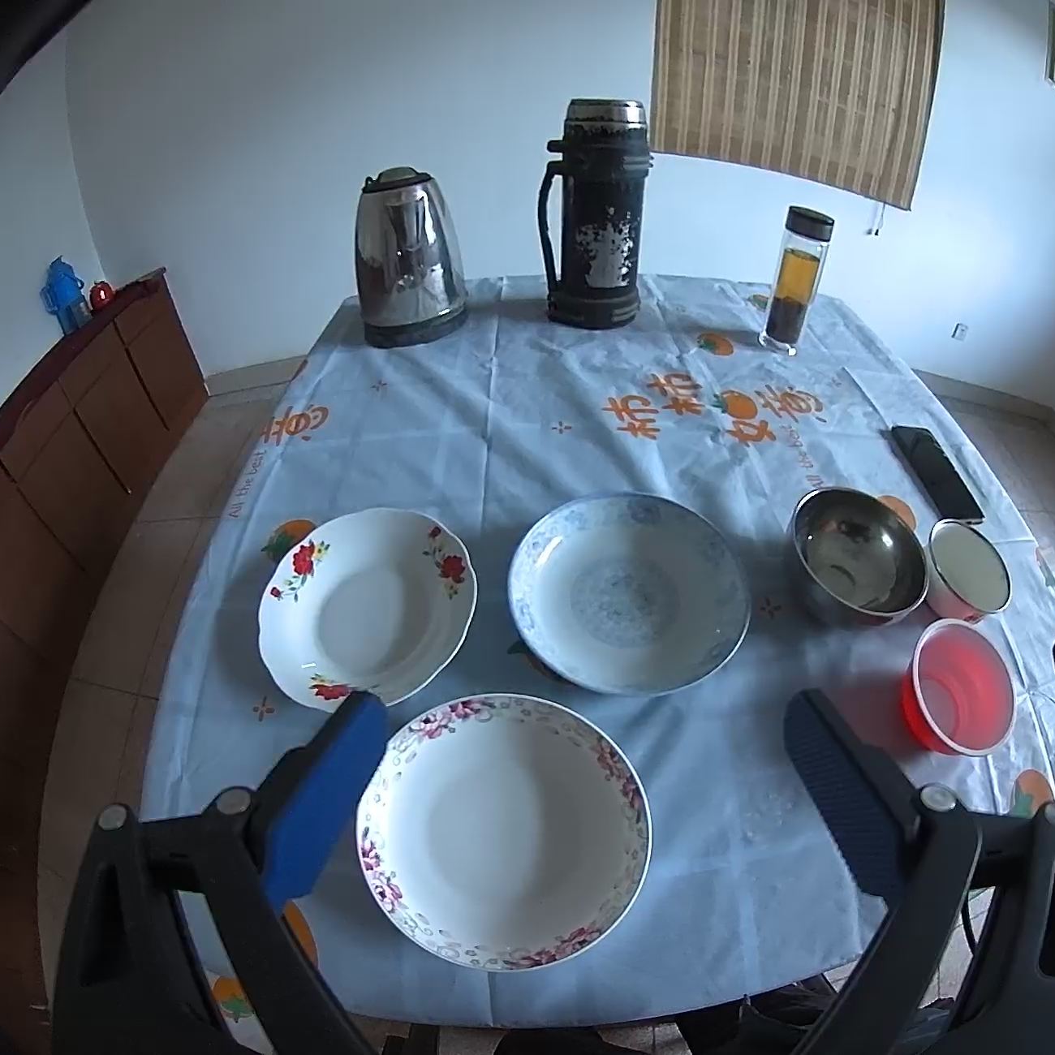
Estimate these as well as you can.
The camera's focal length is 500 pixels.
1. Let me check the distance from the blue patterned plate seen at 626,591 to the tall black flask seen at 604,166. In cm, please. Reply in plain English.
They're about 50.5cm apart.
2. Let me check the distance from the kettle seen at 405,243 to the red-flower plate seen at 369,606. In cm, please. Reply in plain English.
They're about 47.6cm apart.
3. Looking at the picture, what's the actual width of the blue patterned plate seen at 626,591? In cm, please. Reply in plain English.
I'd estimate 17.9cm.
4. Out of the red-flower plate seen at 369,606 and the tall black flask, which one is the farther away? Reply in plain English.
The tall black flask is the more distant one.
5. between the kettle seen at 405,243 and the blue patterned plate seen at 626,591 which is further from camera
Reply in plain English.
It would be the kettle.
